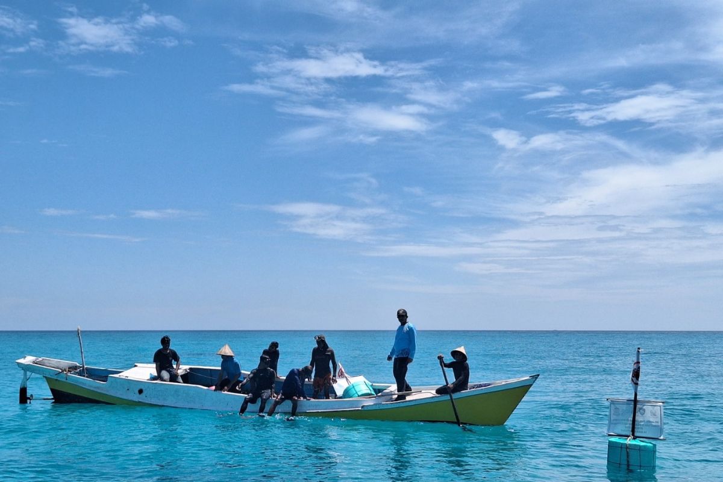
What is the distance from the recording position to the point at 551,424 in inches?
796

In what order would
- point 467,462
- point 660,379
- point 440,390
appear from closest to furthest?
point 467,462 < point 440,390 < point 660,379

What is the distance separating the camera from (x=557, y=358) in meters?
68.7

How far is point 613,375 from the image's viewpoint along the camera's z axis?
4294 centimetres

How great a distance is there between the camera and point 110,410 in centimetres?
2042

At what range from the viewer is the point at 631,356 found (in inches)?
2928

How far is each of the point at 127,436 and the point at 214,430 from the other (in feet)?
7.65

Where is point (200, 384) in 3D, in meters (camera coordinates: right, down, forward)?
(-5.81, 5.17, 22.39)

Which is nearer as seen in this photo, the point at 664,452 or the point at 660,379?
the point at 664,452

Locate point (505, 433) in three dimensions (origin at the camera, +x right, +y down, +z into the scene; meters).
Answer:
(4.10, 5.49, 17.66)

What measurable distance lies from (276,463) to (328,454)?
1.38m

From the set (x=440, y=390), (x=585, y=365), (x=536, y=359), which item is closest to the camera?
(x=440, y=390)

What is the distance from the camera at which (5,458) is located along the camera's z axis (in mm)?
14742

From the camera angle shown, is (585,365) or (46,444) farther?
(585,365)

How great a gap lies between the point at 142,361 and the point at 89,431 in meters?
51.7

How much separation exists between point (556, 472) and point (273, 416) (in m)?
8.27

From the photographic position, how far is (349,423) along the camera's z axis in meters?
17.5

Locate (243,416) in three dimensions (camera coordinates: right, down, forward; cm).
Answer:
(-349, 517, 1823)

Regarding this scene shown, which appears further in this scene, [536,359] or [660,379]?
[536,359]

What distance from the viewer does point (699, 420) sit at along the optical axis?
21.8 metres

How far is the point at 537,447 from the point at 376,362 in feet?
161

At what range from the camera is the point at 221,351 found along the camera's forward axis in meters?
19.5

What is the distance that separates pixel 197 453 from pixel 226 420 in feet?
11.8
